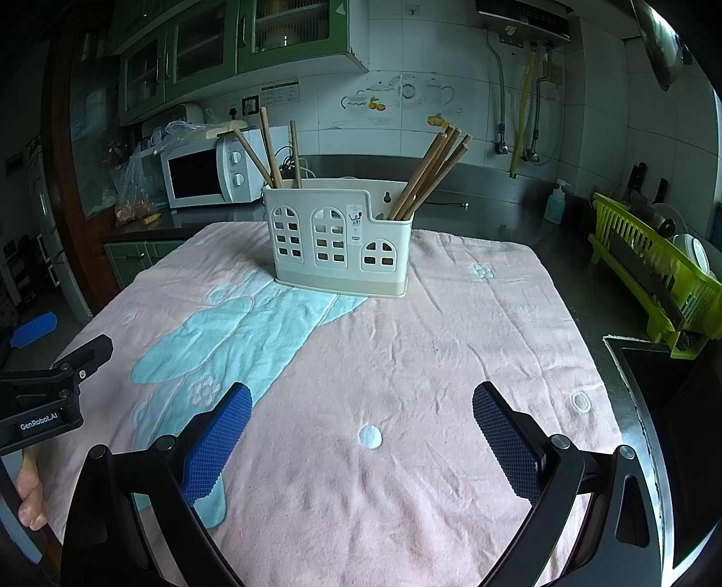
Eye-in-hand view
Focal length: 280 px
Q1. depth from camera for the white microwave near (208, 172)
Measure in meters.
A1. about 0.762 meters

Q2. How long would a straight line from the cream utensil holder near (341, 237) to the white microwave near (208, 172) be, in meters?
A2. about 0.755 meters

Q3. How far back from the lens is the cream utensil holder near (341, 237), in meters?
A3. about 0.331 meters

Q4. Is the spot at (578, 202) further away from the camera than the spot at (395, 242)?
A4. yes

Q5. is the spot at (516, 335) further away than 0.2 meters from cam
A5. yes

